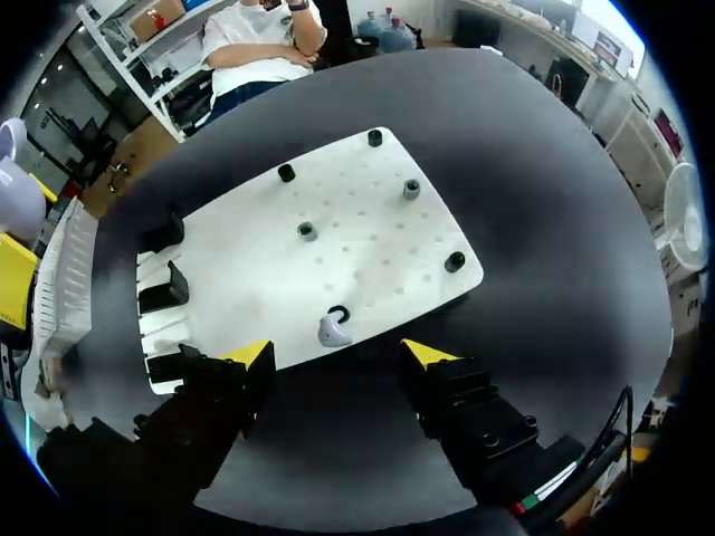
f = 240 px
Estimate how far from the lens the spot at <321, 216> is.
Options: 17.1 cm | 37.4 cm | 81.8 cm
17.1 cm
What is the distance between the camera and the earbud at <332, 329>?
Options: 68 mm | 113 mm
113 mm
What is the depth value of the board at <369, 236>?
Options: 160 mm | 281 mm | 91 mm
160 mm
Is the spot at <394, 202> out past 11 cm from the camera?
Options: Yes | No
Yes
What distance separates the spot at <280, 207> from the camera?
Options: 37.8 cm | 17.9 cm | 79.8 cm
17.9 cm
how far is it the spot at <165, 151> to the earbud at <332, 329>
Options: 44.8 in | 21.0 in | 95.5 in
95.5 in
